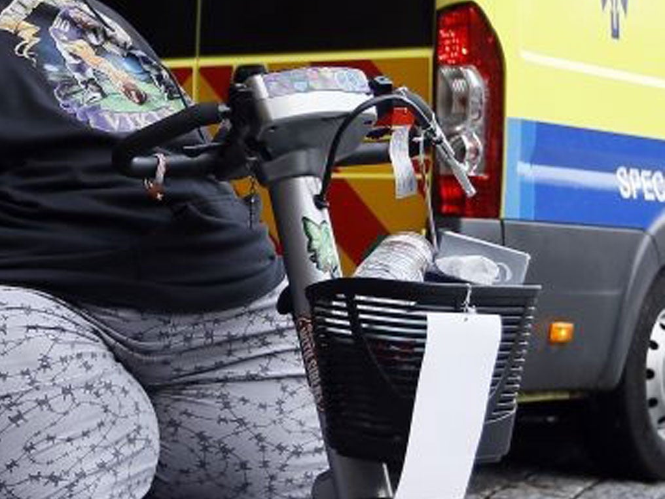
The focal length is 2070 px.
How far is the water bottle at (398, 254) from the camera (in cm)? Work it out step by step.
Edges: (361, 262), (431, 266)
True span ≈ 9.8 cm
Span in pixels = √((431 - 361)² + (266 - 262)²) = 70 px
Depth = focal length × true span / span in pixels = 2070 × 9.8 / 70 = 289.8 cm
